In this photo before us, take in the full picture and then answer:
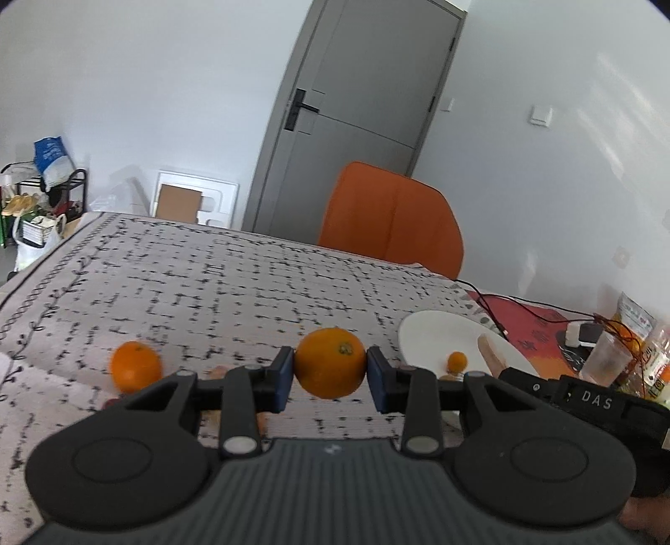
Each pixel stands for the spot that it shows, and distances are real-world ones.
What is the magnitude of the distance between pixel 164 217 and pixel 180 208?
10.3cm

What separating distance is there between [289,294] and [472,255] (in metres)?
1.08

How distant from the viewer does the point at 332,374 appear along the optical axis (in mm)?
124

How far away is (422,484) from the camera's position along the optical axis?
47 millimetres

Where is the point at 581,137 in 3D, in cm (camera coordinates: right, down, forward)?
(85.6, -48.8, 72.8)

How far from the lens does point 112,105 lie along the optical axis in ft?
3.87

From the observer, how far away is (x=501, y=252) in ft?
3.56

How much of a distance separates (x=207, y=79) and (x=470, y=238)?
1.52 metres

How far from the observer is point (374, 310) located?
0.41 m

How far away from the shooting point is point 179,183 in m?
1.50

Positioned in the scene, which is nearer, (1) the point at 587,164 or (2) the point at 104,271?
(2) the point at 104,271

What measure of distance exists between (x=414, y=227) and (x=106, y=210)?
1.44 metres

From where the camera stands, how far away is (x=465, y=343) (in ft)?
1.25

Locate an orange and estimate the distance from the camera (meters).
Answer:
(330, 362), 0.125 meters

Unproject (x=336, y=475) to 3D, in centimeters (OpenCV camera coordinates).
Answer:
(0.1, 3.7, 5.1)

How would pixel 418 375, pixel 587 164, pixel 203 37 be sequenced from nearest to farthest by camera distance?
pixel 418 375, pixel 587 164, pixel 203 37

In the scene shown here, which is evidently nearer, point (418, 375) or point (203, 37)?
point (418, 375)

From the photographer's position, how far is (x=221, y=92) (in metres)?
1.33

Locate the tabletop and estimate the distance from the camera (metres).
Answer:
(217,285), 0.351 metres
